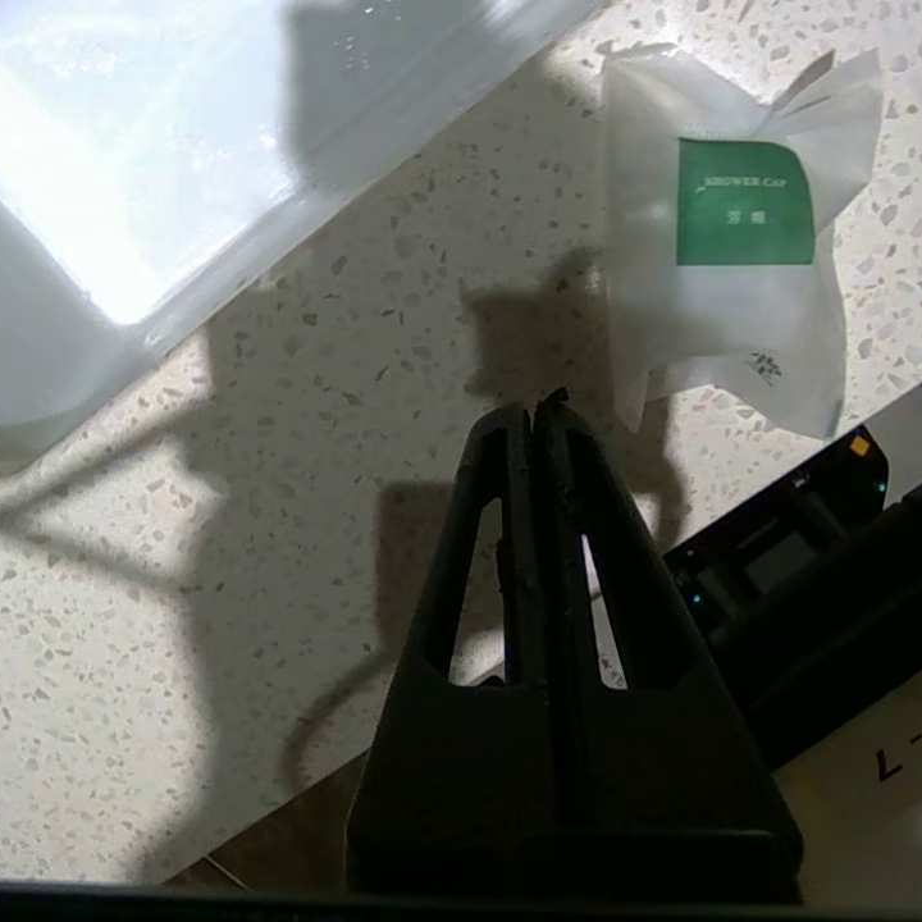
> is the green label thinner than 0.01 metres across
no
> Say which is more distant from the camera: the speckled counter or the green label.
the speckled counter
